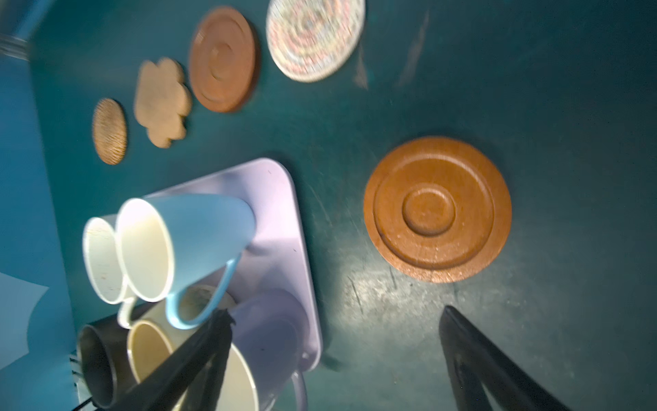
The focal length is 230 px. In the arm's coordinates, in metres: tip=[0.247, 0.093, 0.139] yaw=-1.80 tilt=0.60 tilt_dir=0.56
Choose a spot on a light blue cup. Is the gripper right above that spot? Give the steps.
Light blue cup: pixel (185, 234)
Going straight down, the gripper lands at: (388, 242)
Gap right in the image ~ -0.148 m
Gap up in the image ~ 0.011 m
Image right, in the arm's axes = (cos(yaw), sin(yaw)) = (cos(-1.80), sin(-1.80)) = (-0.227, -0.974)
Image up, in the arm's axes = (-sin(yaw), cos(yaw)) = (0.974, -0.227)
Move = gap right * image right + gap up * image up = -0.148 * (-0.227, -0.974) + 0.011 * (0.974, -0.227) = (0.044, 0.142) m
Goal = tip + move = (0.247, 0.093) + (0.044, 0.142) = (0.291, 0.235) m
Distance to move = sqrt(0.044**2 + 0.142**2) = 0.149 m
Lined up (within 0.02 m)? 0.149 >= 0.02, so no
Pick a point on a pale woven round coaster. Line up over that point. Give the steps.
Pale woven round coaster: pixel (313, 29)
Going straight down, the gripper lands at: (388, 242)
Gap right in the image ~ -0.073 m
Gap up in the image ~ 0.188 m
Image right, in the arm's axes = (cos(yaw), sin(yaw)) = (cos(-1.80), sin(-1.80)) = (-0.227, -0.974)
Image up, in the arm's axes = (-sin(yaw), cos(yaw)) = (0.974, -0.227)
Move = gap right * image right + gap up * image up = -0.073 * (-0.227, -0.974) + 0.188 * (0.974, -0.227) = (0.200, 0.028) m
Goal = tip + move = (0.247, 0.093) + (0.200, 0.028) = (0.447, 0.121) m
Distance to move = sqrt(0.200**2 + 0.028**2) = 0.202 m
Lined up already (within 0.02 m)? 0.202 >= 0.02, so no
